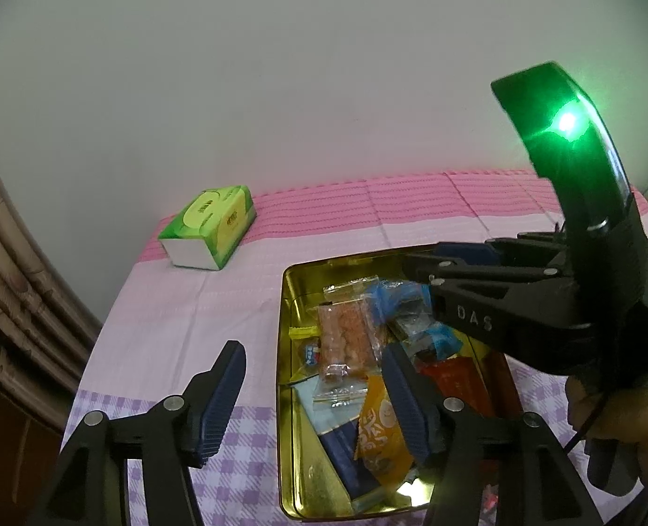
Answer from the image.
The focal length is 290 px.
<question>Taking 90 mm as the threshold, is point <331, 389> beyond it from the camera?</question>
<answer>yep</answer>
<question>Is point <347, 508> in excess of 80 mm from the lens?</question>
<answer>yep</answer>
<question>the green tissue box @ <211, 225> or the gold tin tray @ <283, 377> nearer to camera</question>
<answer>the gold tin tray</answer>
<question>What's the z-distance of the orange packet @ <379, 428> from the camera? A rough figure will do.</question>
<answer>157 mm</answer>
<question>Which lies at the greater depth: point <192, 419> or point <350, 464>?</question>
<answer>point <350, 464></answer>
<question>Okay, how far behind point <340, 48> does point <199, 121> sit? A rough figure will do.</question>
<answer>65 mm</answer>
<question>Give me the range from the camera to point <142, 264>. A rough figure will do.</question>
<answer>427 mm</answer>
